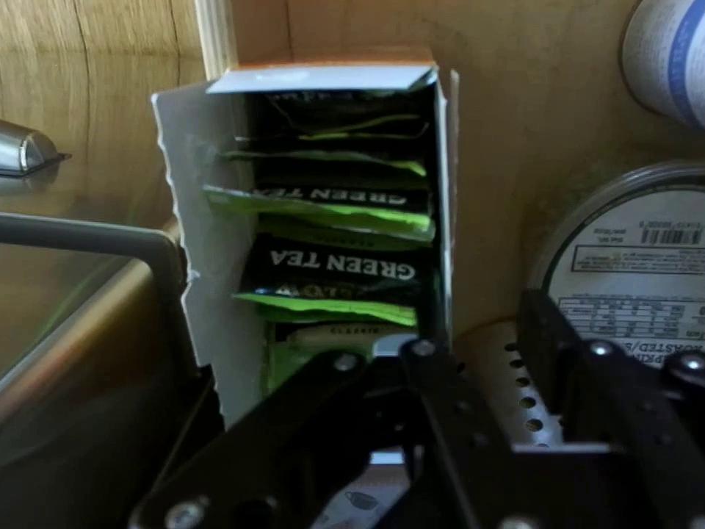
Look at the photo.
[INFO] camera range to the open green tea box at pixel x=217, y=249: 177 mm
[INFO] range to point x=245, y=491: 85 mm
[INFO] point x=135, y=48 camera depth: 799 mm
[INFO] range to point x=212, y=148: 170 mm
[INFO] depth of point x=495, y=304: 319 mm
[INFO] d_depth(point x=81, y=201, point x=407, y=273): 58 mm
[INFO] camera-to-point x=131, y=394 distance: 203 mm
